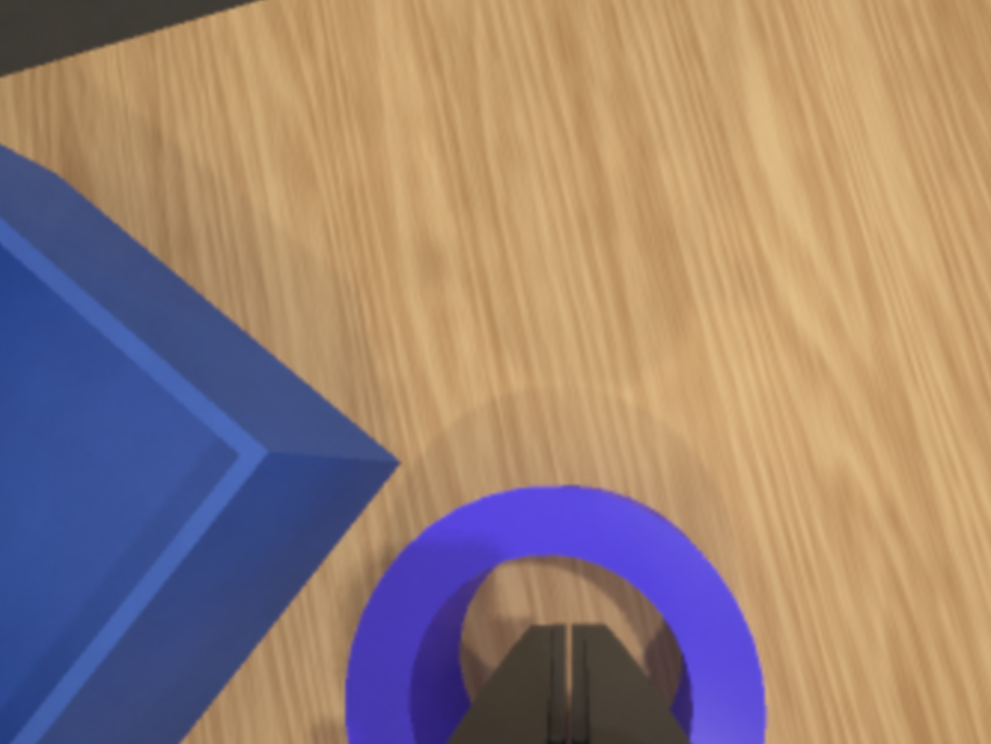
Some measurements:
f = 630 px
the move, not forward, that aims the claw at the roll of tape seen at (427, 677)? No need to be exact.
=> 4 cm to the left and 5 cm down
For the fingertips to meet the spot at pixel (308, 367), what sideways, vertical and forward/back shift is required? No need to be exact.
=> 10 cm to the left, 3 cm up and 13 cm forward
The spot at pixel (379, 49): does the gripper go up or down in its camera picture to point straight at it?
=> Up
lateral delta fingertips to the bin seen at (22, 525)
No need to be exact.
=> 21 cm to the left
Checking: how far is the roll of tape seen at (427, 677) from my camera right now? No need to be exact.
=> 19 cm
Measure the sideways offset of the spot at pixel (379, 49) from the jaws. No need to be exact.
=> 7 cm to the left
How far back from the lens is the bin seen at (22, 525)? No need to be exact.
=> 24 cm
